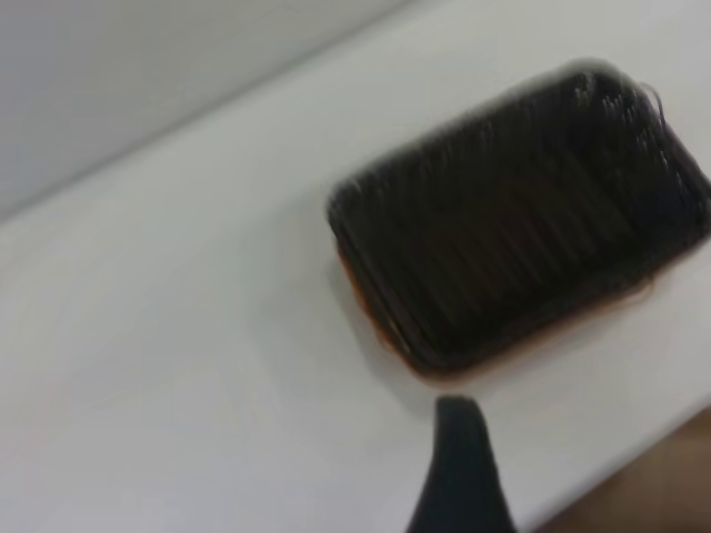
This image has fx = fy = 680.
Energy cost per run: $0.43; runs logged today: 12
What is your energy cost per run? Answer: $0.43
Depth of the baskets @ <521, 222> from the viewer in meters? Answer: 0.641
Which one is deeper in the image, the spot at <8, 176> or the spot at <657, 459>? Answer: spot at <8, 176>
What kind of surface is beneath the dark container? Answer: A plain white surface.
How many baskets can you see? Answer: There is one basket.
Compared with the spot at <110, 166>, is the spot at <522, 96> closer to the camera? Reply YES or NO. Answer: YES
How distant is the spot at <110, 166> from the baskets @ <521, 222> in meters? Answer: 0.454
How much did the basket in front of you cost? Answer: Can't tell from the photo.
